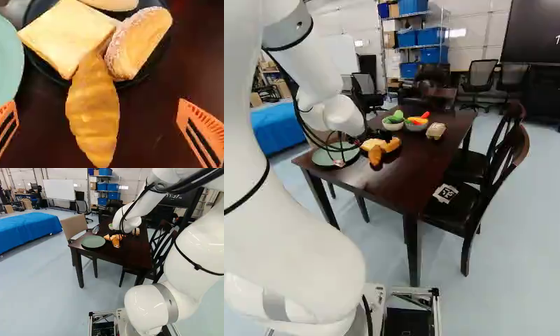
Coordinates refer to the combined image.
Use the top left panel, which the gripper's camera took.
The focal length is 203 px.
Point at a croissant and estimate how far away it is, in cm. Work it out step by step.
Pixel: (93, 110)
Opposite edges: (65, 109), (118, 101)
Span in pixels = √((118 − 65)² + (109 − 101)²) = 54 px
Real span ≈ 6.6 cm
Distance = focal length × real span ÷ span in pixels = 203 × 6.6 ÷ 54 = 24.8 cm
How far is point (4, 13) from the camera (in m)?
0.384
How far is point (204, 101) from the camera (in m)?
0.296
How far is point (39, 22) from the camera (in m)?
0.322
